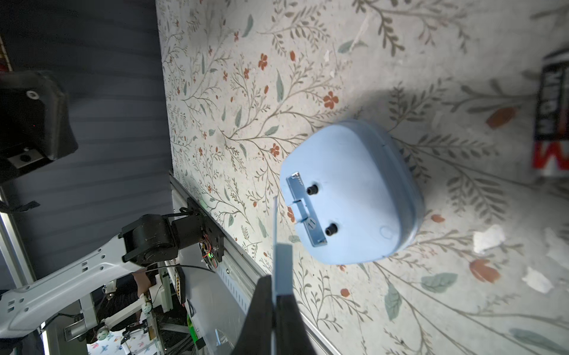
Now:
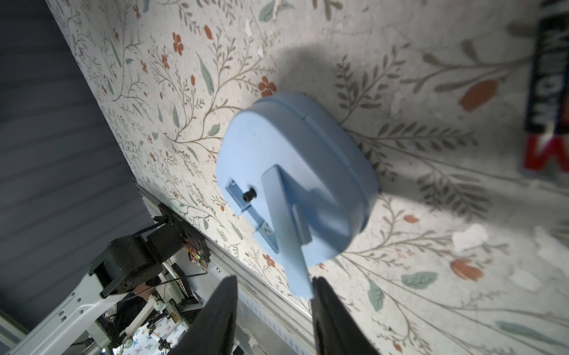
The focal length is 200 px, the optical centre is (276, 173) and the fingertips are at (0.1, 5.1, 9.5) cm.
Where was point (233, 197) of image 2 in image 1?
[290, 189]
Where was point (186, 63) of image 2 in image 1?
[265, 76]
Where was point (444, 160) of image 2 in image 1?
[471, 166]
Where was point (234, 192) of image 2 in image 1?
[292, 184]
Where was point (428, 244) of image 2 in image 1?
[451, 244]
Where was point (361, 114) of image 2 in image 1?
[406, 126]
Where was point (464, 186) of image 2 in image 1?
[486, 189]
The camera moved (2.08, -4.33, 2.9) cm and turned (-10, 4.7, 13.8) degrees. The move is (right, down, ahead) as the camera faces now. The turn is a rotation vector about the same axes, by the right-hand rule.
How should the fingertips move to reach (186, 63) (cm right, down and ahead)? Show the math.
Match in image 1: (265, 76)
Lens distortion: small, but non-square pixels can throw off triangulation
Depth by eye ≈ 18.0 cm
Right of the camera ≈ -8.0 cm
Down from the camera ≈ -9.3 cm
Offset = (right, down, depth) − fingertips = (-8.0, -9.3, 18.0) − (0.1, 5.1, 9.5) = (-8.1, -14.4, 8.5) cm
Between the fingers? no
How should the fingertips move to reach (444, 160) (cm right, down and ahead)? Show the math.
Match in image 1: (471, 166)
Lens distortion: small
With the camera's turn undone = (471, 166) rotated by (10, -4.7, -13.8) degrees = (437, 89)
Parallax in y = 89 − 160 = -71 px
Pixels from centre = 89 − 173 = -84 px
Depth = (focal length × move down − pixels from centre × move ahead) ÷ parallax = (200 × (-4.33) − (-84) × 2.9) ÷ (-71) = (-866 − (-243.6)) ÷ (-71) = -622.4 ÷ (-71) = 8.8 cm
Right of the camera = (x − centre x) × depth ÷ focal length = (444 − 276) × 8.8 ÷ 200 = 7.4 cm
Down from the camera = (y − centre y) × depth ÷ focal length = (160 − 173) × 8.8 ÷ 200 = -0.6 cm
Offset = (right, down, depth) − fingertips = (7.4, -0.6, 8.8) − (0.1, 5.1, 9.5) = (7.3, -5.7, -0.7) cm
Between the fingers? no
